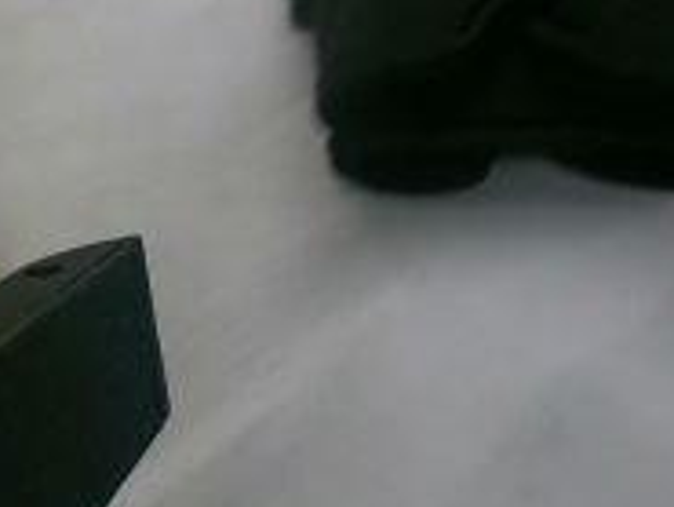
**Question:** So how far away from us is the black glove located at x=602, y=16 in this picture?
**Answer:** The camera is 118 millimetres from the black glove located at x=602, y=16.

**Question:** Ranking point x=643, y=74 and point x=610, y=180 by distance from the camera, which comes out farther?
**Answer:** My answer is point x=610, y=180.

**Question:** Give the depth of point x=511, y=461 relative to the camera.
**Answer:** It's about 118 millimetres away.

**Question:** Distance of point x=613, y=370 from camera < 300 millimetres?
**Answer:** yes

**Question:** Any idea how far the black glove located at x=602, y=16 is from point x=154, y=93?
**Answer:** Just about 85 millimetres.

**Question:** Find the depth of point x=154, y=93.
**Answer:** That's 160 millimetres.

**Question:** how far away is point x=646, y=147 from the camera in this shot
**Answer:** Approximately 130 millimetres.

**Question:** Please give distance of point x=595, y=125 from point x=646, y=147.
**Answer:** Roughly 15 millimetres.

